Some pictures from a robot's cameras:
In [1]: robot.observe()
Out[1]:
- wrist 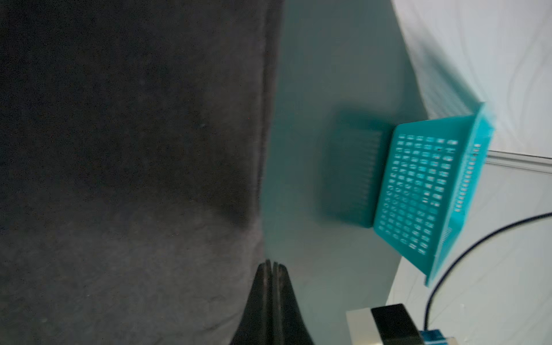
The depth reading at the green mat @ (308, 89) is 0.178 metres.
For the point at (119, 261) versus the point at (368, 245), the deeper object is the point at (368, 245).
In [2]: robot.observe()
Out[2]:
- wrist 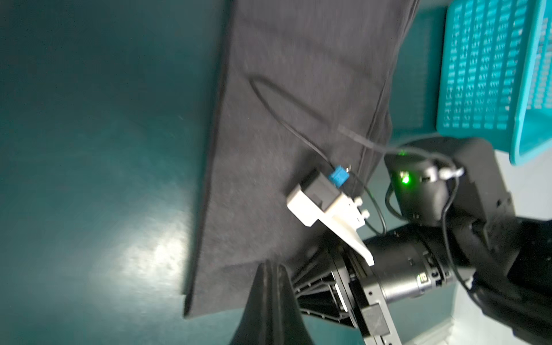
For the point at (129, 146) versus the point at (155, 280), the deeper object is the point at (155, 280).
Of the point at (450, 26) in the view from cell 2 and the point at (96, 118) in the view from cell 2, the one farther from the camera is the point at (450, 26) in the view from cell 2.
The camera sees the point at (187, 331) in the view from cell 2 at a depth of 0.186 metres.
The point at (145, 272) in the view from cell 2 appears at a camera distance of 0.160 metres.
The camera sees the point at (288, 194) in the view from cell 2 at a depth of 0.200 metres.
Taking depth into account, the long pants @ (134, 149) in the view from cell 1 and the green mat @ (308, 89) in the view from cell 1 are 0.143 metres apart.
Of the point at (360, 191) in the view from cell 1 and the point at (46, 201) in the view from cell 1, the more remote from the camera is the point at (360, 191) in the view from cell 1.
